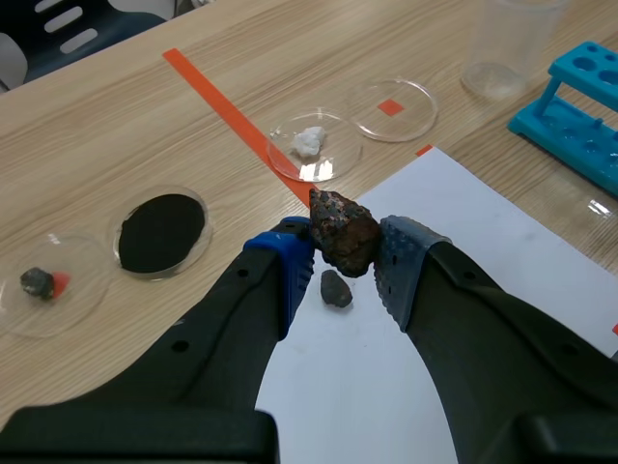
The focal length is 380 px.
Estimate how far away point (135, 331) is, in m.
0.280
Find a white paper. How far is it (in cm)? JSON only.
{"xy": [521, 259], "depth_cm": 29.4}
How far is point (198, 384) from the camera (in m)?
0.070
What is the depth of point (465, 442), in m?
0.096
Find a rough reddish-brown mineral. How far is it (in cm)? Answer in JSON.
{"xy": [341, 231], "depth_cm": 13.8}
